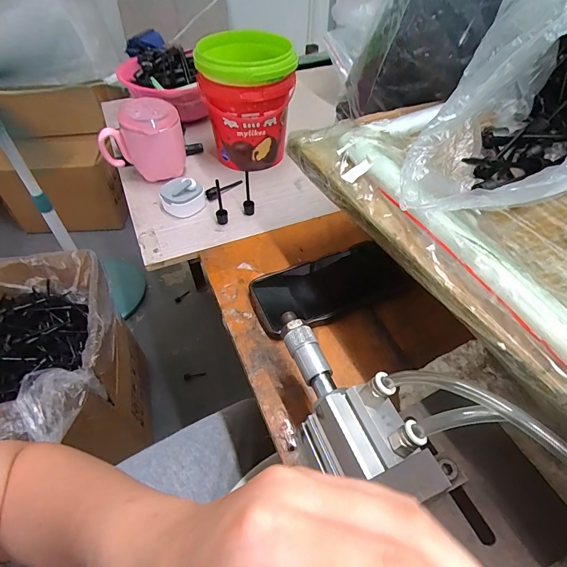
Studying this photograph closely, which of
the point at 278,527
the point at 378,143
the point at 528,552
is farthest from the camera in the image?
the point at 378,143

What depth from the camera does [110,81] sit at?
3.366 ft

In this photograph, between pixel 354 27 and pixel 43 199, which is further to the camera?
pixel 43 199

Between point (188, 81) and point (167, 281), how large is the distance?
0.863 m

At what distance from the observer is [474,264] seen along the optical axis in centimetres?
22.3

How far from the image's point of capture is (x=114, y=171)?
4.493ft

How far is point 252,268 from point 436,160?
225 millimetres

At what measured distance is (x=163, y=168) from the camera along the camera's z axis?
0.518 meters

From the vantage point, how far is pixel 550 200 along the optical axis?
0.924ft

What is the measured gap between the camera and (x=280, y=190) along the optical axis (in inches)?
21.06

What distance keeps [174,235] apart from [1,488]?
0.309 m

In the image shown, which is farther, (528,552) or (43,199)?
(43,199)

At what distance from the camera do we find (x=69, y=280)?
0.838 m

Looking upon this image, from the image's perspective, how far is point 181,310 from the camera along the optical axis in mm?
1308

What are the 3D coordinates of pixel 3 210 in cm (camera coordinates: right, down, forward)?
(-116.8, -30.4, 152.6)

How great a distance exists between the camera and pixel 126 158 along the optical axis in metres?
0.529

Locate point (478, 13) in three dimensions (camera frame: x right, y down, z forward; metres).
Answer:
(0.193, -0.267, 0.363)

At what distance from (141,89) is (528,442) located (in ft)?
2.217

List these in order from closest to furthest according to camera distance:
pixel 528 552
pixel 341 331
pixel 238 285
pixel 528 552 → pixel 341 331 → pixel 238 285

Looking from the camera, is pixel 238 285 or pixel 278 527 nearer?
pixel 278 527

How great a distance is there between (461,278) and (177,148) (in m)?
0.422

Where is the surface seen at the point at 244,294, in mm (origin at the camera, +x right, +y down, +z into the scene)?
(-43, 12, 404)

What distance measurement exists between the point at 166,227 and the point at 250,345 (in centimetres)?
21.6
